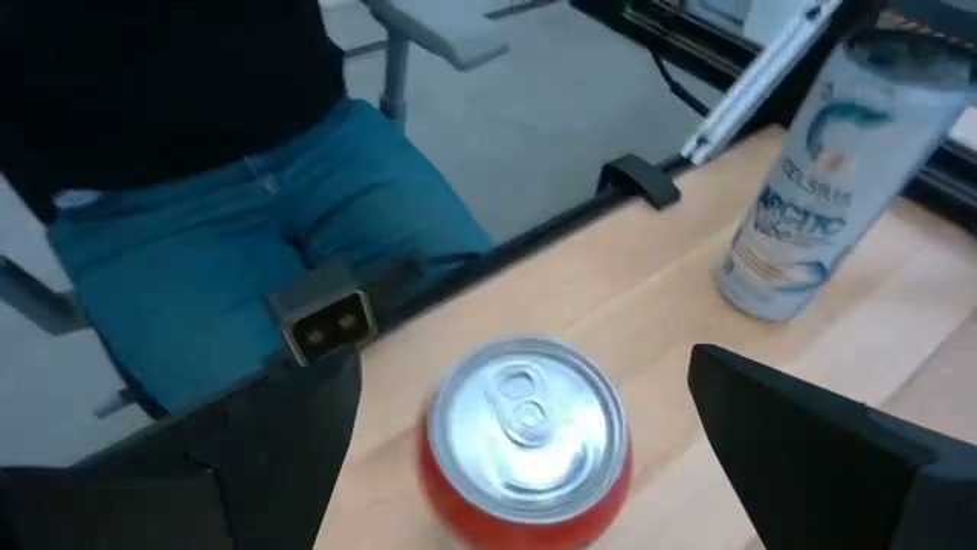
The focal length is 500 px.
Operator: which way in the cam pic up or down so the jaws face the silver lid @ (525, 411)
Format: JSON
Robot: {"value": "down"}
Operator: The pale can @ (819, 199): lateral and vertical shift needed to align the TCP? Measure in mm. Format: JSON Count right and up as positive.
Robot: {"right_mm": 151, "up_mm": 7}
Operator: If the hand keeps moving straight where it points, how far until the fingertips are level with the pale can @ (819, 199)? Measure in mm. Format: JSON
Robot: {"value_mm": 142}
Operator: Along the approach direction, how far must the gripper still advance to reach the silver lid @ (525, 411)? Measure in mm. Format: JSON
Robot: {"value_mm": 22}
